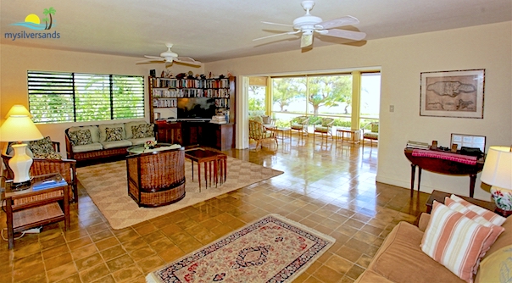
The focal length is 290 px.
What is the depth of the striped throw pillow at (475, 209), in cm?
200.8
